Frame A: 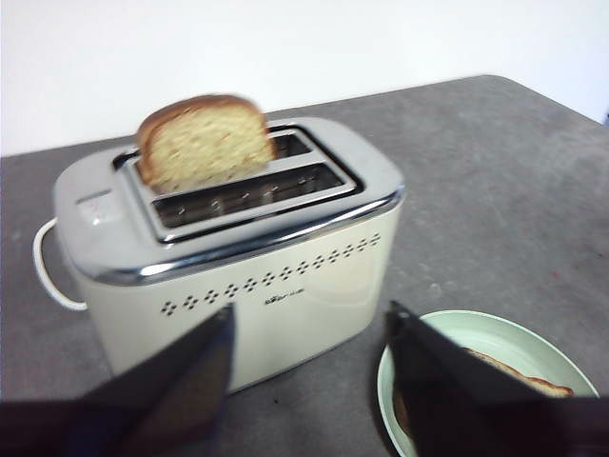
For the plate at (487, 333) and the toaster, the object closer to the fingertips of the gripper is the toaster.
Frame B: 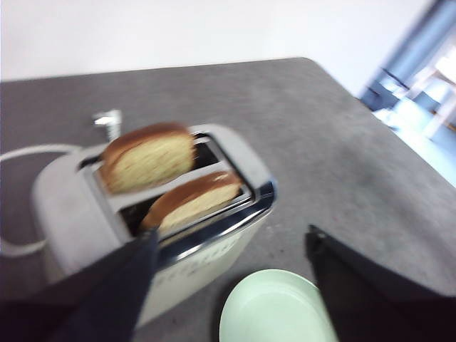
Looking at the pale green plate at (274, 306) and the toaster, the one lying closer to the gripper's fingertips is the toaster.
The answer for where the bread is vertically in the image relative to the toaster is up.
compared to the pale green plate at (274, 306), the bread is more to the left in this shot.
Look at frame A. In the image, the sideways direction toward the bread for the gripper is left.
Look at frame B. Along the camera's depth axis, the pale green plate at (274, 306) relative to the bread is farther.
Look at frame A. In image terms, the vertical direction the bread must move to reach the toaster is down.
